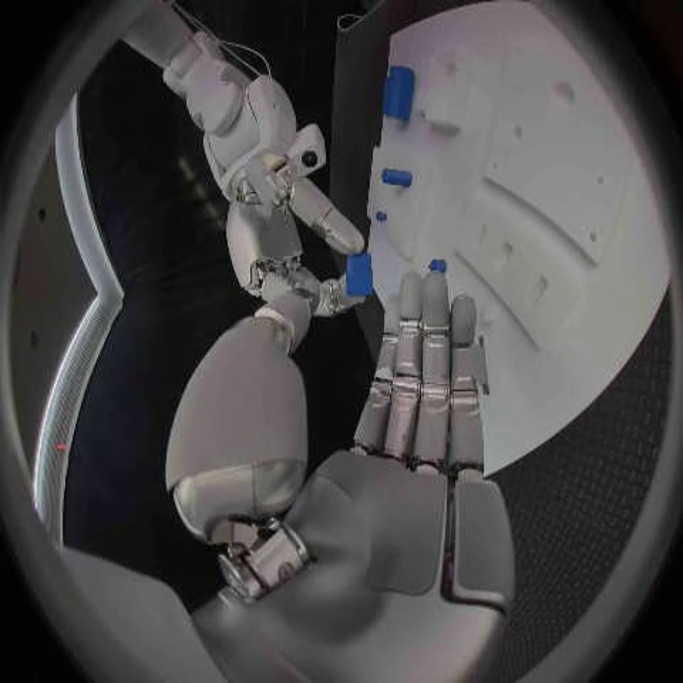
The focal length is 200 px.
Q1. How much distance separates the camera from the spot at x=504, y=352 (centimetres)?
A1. Roughly 13.4 centimetres

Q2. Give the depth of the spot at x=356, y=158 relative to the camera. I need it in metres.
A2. Roughly 0.356 metres

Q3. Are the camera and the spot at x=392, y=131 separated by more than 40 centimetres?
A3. No

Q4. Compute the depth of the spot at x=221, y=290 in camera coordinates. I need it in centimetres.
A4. Roughly 108.8 centimetres

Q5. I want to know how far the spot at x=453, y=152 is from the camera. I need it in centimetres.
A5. Roughly 13.7 centimetres

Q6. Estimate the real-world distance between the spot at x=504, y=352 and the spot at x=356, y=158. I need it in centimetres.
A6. Roughly 41.9 centimetres

